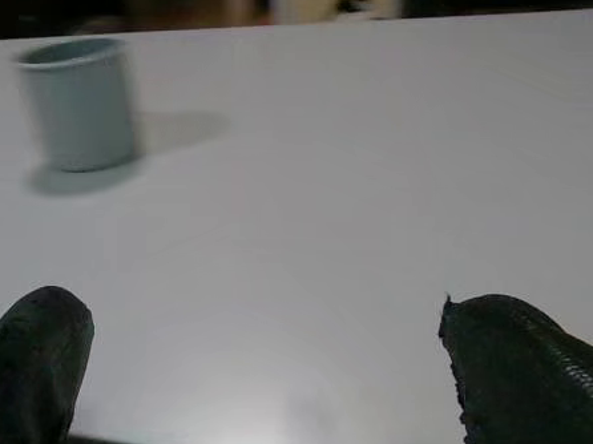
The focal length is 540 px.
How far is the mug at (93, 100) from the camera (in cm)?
36.4
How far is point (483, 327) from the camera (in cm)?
8.7
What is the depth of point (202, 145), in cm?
37.0
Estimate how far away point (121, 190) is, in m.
0.331
